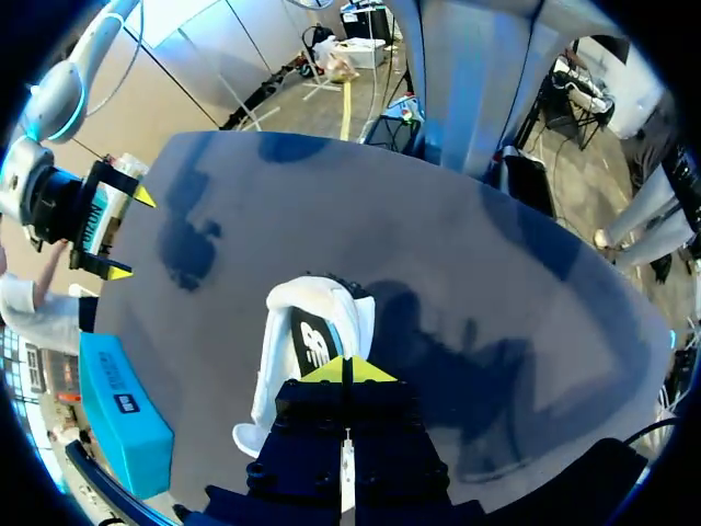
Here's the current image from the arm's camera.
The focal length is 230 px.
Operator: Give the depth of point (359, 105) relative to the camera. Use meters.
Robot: 1.372 meters.
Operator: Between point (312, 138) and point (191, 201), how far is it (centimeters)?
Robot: 29.0 centimeters.
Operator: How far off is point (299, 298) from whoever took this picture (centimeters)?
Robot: 16.8 centimeters.
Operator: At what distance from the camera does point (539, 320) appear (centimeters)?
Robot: 20.8 centimeters.
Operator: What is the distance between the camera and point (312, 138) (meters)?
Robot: 0.352 meters.
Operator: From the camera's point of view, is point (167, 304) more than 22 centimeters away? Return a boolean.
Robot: True
